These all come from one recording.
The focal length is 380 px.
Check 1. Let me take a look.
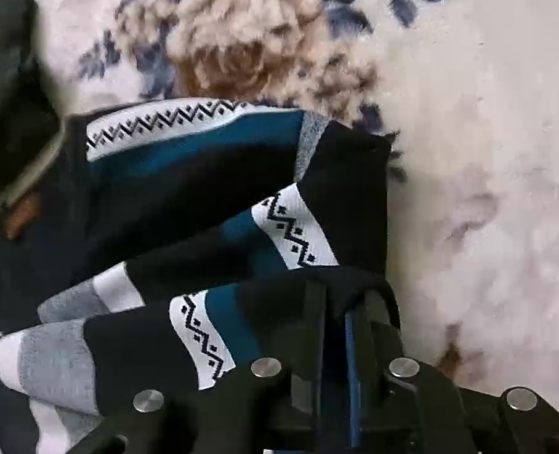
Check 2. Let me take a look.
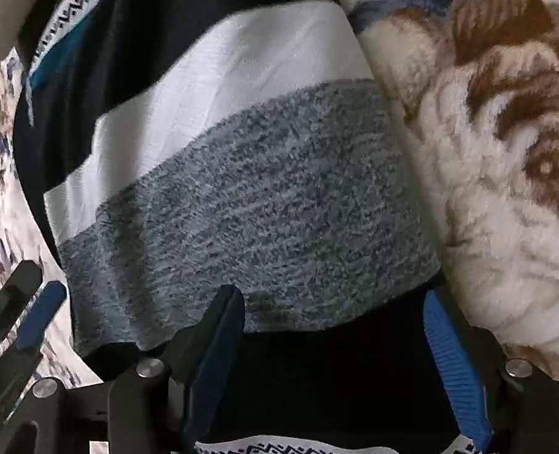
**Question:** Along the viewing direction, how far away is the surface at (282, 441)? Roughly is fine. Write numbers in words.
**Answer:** seven inches

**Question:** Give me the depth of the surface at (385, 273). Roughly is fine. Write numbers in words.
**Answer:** five inches

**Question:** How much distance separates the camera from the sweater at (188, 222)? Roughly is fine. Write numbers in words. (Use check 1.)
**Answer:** eight inches

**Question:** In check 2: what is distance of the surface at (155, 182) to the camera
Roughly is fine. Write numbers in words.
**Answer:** six inches

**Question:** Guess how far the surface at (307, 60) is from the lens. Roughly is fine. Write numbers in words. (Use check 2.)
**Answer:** five inches

